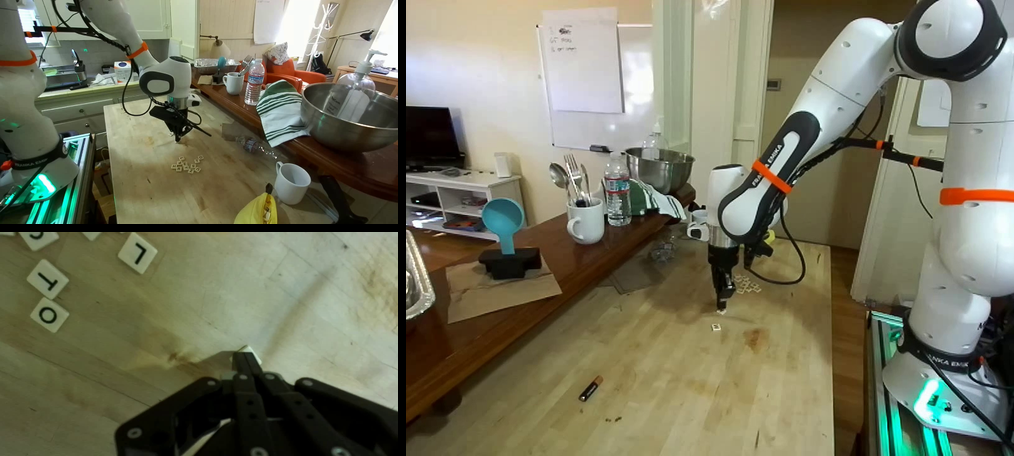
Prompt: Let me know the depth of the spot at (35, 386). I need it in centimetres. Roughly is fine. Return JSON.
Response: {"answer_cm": 18}

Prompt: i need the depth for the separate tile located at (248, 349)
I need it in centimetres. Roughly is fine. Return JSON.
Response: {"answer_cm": 18}

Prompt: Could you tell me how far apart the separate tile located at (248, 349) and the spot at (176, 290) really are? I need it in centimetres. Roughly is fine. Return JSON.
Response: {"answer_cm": 7}

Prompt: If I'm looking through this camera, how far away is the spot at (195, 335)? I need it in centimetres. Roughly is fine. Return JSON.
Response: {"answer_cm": 17}

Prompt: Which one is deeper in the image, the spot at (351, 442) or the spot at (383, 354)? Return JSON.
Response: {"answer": "spot at (383, 354)"}

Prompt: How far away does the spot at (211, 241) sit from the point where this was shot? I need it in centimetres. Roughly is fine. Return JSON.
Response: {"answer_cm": 15}

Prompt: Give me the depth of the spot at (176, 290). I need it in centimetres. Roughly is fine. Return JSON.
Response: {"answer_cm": 16}

